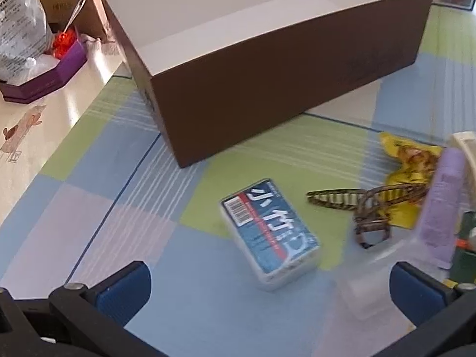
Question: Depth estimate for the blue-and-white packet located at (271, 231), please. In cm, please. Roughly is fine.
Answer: 28 centimeters from the camera.

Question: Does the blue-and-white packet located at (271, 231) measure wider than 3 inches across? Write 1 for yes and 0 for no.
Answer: 0

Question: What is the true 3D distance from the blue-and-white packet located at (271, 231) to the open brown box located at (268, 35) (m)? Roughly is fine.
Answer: Close to 0.16 meters.

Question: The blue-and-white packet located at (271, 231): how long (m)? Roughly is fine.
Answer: My estimate is 0.09 meters.

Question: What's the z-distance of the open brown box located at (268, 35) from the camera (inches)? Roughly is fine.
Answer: The camera is 12 inches from the open brown box located at (268, 35).

